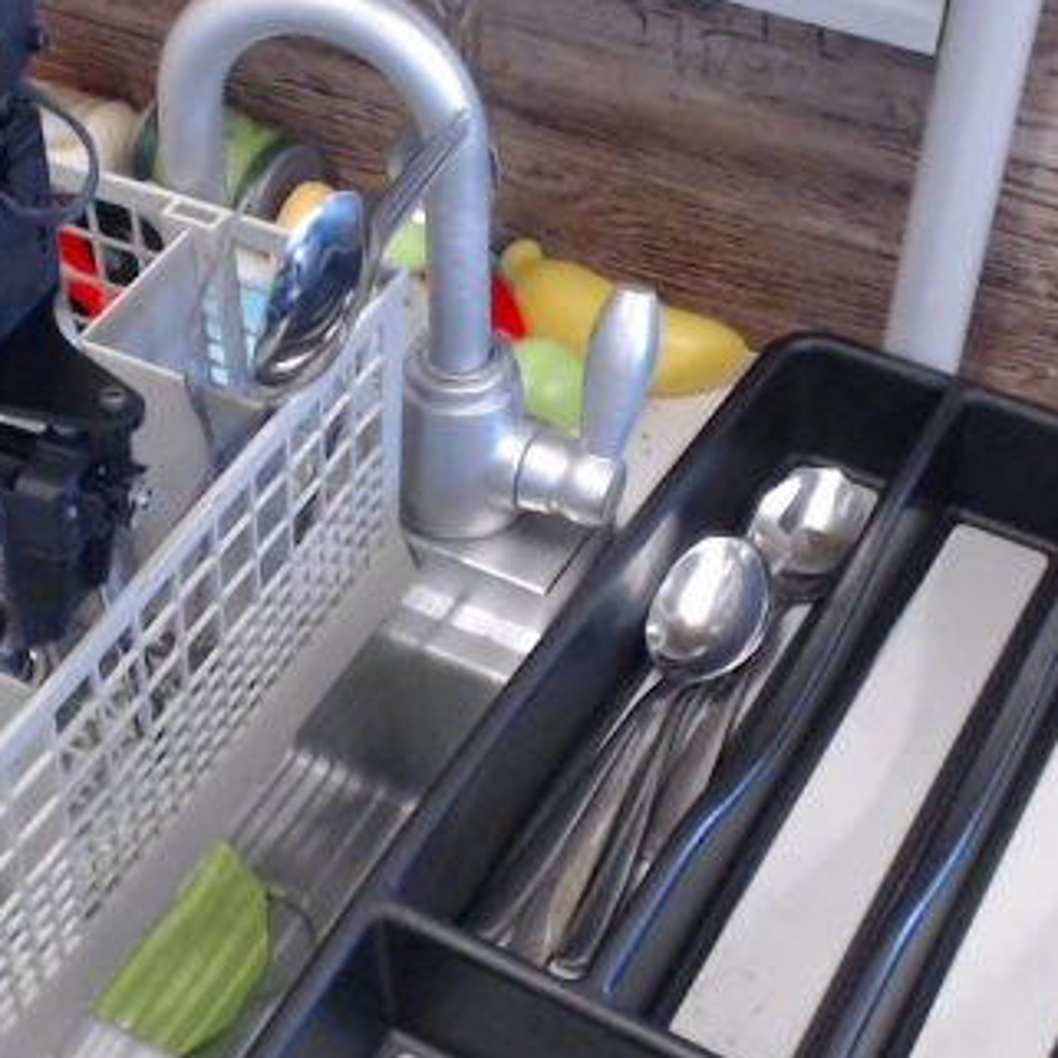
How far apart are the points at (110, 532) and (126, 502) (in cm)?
3.3
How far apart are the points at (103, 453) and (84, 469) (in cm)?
0.7
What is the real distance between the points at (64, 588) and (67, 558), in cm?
1.0
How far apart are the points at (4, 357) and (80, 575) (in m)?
0.06
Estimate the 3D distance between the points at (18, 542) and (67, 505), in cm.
1.6
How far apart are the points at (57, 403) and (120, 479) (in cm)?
2.1
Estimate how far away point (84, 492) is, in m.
0.42
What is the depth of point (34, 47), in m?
0.39
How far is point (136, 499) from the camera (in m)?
0.42
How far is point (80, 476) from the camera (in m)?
0.41
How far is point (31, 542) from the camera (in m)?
0.42
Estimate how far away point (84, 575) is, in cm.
45.2
